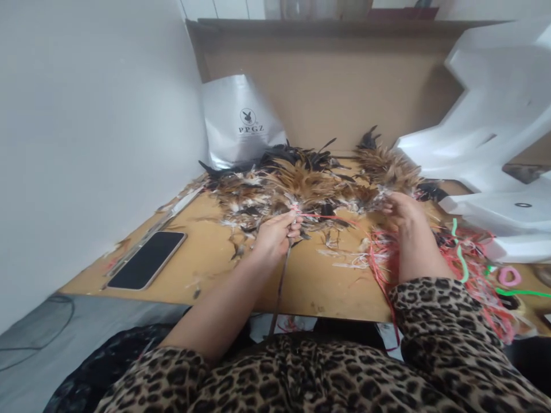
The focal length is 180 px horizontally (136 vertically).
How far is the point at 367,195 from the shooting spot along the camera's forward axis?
1.614 feet

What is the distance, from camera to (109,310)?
0.993 meters

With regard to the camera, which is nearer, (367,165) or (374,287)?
(374,287)

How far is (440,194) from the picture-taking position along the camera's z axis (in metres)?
0.519

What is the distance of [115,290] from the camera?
39.3cm

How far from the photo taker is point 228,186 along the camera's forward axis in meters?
0.583

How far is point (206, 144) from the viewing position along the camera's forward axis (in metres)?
0.654

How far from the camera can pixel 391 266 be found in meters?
0.358

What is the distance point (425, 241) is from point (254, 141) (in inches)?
23.22

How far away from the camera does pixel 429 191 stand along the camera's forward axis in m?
0.534

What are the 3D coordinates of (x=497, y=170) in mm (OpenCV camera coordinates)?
(705, -151, 484)

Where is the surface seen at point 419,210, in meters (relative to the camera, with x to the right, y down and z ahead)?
(0.283, 0.011, 0.323)

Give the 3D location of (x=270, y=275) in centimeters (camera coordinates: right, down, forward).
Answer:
(-0.7, 14.7, 29.7)

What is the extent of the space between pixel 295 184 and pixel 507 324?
47.3 centimetres

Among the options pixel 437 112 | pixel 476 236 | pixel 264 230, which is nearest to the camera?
pixel 264 230

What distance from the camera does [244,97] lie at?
50.5cm

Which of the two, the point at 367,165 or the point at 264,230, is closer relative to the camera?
the point at 264,230

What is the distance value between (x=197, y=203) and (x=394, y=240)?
0.565m

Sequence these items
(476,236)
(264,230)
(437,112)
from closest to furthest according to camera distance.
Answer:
(264,230) → (476,236) → (437,112)

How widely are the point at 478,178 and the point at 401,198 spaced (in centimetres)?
45.5

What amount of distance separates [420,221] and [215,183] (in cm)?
61.3

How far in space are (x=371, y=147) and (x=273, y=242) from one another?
2.279 feet
